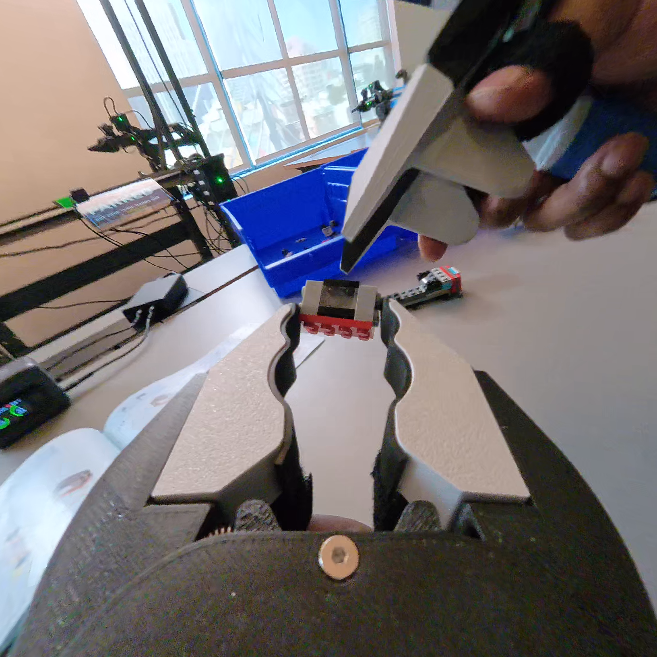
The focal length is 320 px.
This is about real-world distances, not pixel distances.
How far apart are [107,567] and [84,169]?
275.2 centimetres

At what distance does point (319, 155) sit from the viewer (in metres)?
2.705

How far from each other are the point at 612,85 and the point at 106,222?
4.858ft

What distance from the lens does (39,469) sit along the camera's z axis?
0.255 meters

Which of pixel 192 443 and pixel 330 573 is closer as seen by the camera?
pixel 330 573

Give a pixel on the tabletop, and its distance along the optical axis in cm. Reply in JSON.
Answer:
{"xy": [579, 391], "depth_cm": 20.8}

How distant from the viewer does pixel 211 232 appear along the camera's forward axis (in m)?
2.635

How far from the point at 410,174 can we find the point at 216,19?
11.241ft

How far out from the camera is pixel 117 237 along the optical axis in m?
2.139

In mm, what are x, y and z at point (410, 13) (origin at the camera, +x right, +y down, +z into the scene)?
(916, -3463, 3666)

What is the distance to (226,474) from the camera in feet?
0.217

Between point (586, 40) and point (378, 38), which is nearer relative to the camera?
point (586, 40)

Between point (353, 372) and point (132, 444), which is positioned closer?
point (132, 444)

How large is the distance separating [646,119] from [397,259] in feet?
1.050

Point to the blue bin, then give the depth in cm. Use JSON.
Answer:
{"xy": [286, 220], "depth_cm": 66.0}

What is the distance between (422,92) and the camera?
116mm

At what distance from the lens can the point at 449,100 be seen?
0.117 m

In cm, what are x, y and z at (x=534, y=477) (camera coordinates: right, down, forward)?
(4.2, 3.0, 6.3)

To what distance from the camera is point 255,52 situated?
9.290 feet
